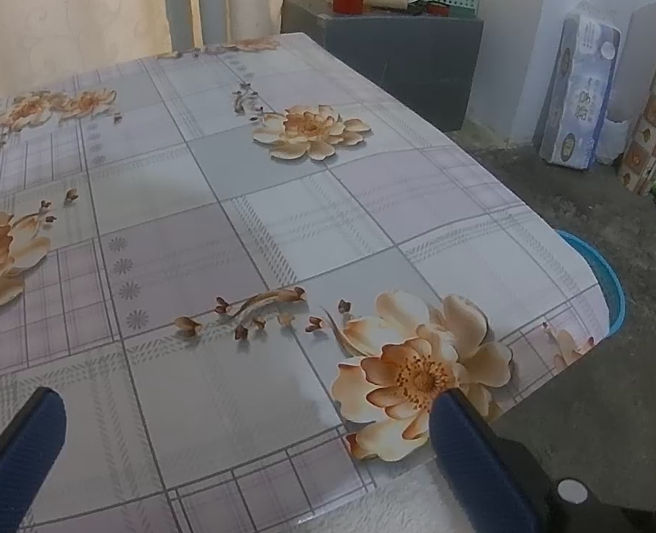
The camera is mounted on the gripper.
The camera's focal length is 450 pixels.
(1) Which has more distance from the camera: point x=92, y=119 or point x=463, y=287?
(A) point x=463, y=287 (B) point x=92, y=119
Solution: (B)
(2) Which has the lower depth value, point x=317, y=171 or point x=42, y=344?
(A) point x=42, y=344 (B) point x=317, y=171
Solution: (A)
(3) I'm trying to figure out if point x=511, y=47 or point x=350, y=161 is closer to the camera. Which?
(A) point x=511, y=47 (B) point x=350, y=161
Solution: (B)
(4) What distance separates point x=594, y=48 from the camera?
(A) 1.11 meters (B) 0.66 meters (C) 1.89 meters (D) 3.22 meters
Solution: (A)
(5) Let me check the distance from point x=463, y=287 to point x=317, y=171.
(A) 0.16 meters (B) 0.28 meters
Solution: (A)
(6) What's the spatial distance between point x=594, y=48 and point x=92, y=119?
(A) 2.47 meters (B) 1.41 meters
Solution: (B)
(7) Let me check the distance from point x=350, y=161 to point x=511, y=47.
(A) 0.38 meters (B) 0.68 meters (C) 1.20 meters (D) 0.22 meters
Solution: (C)
